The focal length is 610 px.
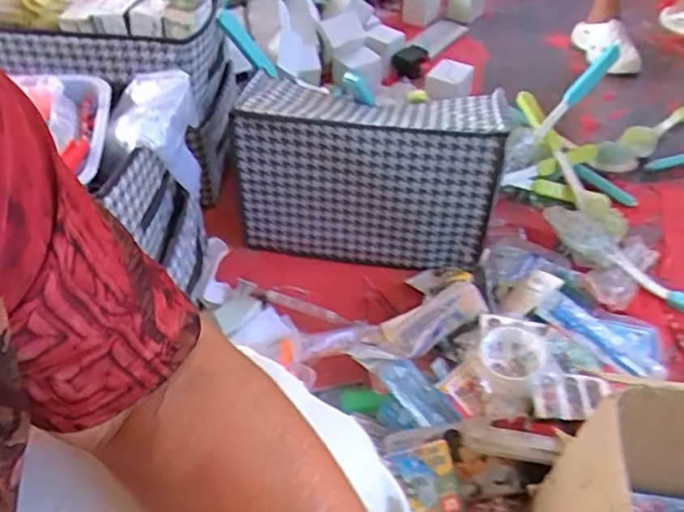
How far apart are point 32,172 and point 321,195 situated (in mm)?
756

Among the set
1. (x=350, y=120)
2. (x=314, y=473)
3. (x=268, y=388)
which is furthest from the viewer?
(x=350, y=120)

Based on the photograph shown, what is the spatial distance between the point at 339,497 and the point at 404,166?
0.680 meters

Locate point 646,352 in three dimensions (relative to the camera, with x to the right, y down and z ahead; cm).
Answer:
(43.2, 13.6, 86.4)

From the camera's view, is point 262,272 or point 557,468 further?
point 262,272

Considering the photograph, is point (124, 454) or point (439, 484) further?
point (439, 484)

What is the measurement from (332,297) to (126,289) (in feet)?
2.511

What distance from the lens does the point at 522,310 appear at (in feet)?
2.878

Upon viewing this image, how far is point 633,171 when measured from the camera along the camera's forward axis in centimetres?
125.0

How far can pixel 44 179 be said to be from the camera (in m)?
0.222

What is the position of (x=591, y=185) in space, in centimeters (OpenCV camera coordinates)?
(48.7, -13.7, 119.1)

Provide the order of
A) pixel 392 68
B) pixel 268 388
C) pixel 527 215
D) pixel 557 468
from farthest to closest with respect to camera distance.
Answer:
pixel 392 68 > pixel 527 215 > pixel 557 468 > pixel 268 388

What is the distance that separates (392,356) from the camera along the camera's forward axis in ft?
2.735

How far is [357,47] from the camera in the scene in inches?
58.63

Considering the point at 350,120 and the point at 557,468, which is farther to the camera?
the point at 350,120

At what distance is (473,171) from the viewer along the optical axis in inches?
35.20

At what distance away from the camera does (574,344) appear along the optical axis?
0.839 m

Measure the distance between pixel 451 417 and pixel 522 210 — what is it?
19.38 inches

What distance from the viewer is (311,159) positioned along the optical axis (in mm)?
919

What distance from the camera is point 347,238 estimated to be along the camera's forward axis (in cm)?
101.6

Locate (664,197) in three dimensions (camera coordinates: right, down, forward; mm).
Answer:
(642, -117, 1215)

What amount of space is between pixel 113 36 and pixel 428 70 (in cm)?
76.0

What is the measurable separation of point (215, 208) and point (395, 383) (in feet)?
1.601
